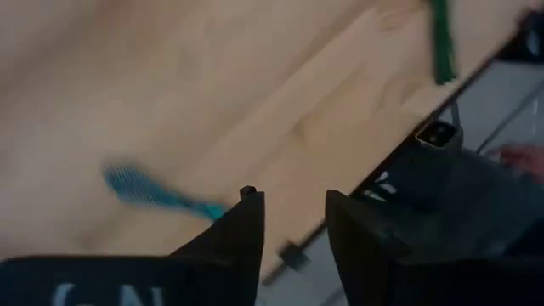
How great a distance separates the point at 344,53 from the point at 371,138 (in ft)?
0.441

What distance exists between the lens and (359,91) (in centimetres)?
34.1

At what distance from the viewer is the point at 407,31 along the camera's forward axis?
33.9 cm

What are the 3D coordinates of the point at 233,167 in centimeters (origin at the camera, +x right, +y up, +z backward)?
(-4.4, -1.2, -29.6)

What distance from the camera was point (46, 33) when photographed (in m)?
0.182

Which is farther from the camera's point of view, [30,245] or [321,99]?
[321,99]

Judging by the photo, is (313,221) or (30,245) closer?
(30,245)

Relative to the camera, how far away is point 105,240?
10.21 inches

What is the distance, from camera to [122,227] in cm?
26.2

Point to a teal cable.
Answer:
[153,191]

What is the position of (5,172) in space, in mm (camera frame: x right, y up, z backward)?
(-198, -13, -201)

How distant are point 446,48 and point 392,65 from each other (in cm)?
9.7

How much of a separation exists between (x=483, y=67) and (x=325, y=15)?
1.109ft

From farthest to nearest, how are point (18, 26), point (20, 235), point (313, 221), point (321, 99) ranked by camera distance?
1. point (313, 221)
2. point (321, 99)
3. point (20, 235)
4. point (18, 26)

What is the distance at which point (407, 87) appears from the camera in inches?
14.95

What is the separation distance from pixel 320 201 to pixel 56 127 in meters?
0.305

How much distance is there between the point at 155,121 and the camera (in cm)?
23.8

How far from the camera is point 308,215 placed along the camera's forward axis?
38.7 centimetres
